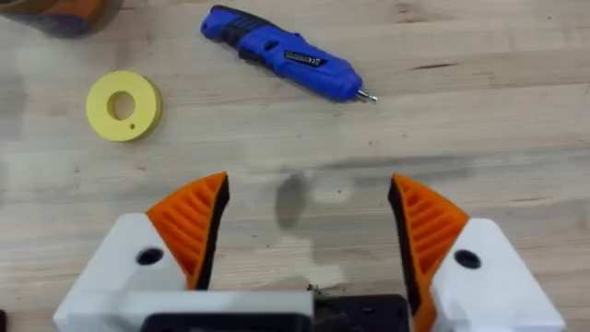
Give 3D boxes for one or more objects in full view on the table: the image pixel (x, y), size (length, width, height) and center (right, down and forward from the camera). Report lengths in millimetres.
blue electric screwdriver: [256, 40], [222, 51, 43], [-7, -132, 409] mm

